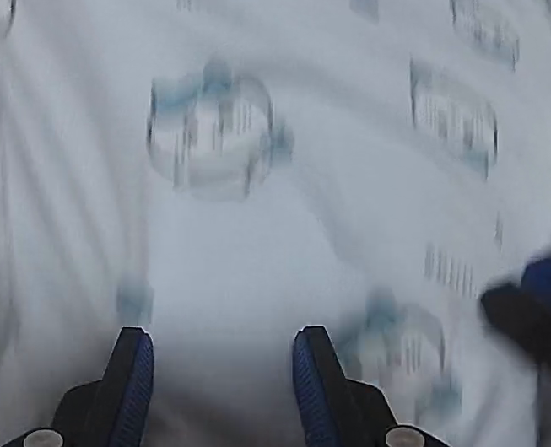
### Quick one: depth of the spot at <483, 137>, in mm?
179 millimeters.

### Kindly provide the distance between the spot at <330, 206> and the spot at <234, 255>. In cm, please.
3.2 centimeters.

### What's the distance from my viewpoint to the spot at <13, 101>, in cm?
11.5 centimeters.

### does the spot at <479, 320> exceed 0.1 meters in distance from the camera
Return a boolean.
True

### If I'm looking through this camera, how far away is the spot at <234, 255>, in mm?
124 millimeters.

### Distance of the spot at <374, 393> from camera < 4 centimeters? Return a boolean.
False

